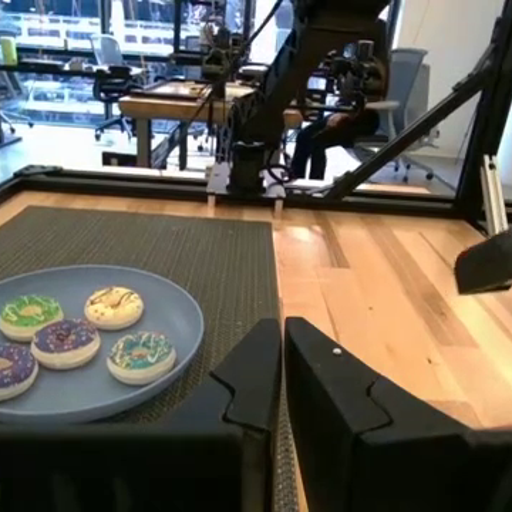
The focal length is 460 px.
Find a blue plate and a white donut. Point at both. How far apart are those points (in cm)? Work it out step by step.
Blue plate: at (77, 396), depth ≈ 32.8 cm
White donut: at (115, 303), depth ≈ 40.4 cm
Offset in the image plane ≈ 6.0 cm
Depth offset = 40.4 - 32.8 = 7.6 cm
Total distance = √(offset in the image plane² + depth offset²) = √(6.0² + 7.6²) = 9.7 cm
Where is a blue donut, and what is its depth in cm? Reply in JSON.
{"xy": [2, 364], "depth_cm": 32.6}
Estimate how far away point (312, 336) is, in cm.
9.4
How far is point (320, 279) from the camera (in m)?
0.555
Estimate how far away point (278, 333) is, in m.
0.096
